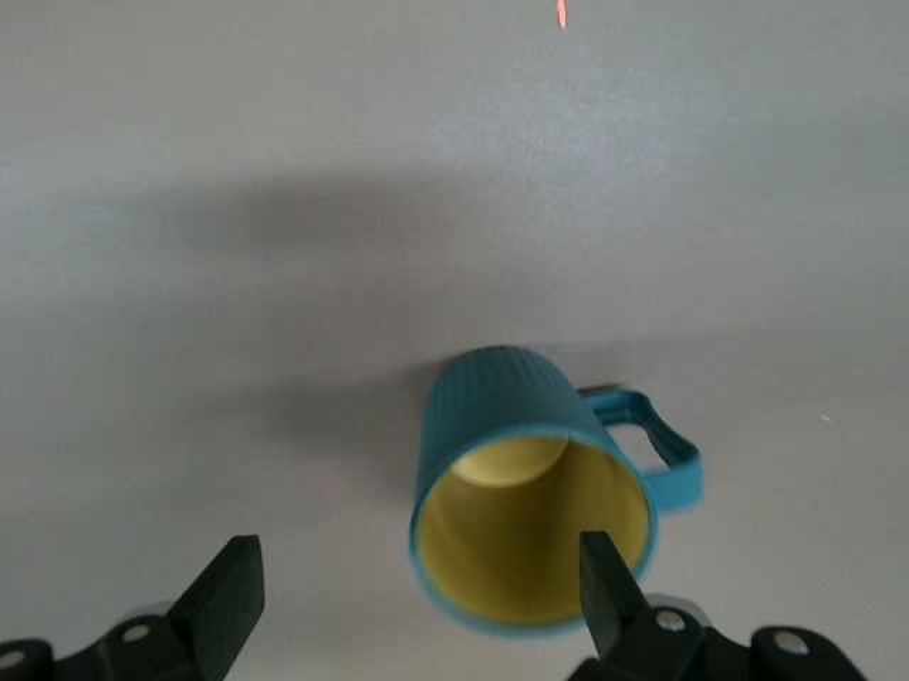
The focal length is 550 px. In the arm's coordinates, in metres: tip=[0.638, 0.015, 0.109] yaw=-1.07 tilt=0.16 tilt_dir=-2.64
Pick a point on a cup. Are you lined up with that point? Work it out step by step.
Cup: at (521, 471)
Where the gripper would land: (424, 508)
Error right in the image ≈ 0.044 m
Error up in the image ≈ -0.033 m (measured in the arm's xy plane; from this camera angle, the point appears above the landing spot)
Image right, in the arm's axes = (cos(yaw), sin(yaw)) = (cos(-1.07), sin(-1.07)) = (0.480, -0.877)
Image up, in the arm's axes = (-sin(yaw), cos(yaw)) = (0.877, 0.480)
Move = error right × image right + error up × image up = 0.044 × (0.480, -0.877) + (-0.033) × (0.877, 0.480) = (-0.008, -0.054) m
New position = tip + move = (0.638, 0.015) + (-0.008, -0.054) = (0.630, -0.039) m
Distance to move = √((-0.008)² + (-0.054)²) = 0.055 m
Lined up (within 0.02 m)? 0.055 ≥ 0.02, so no
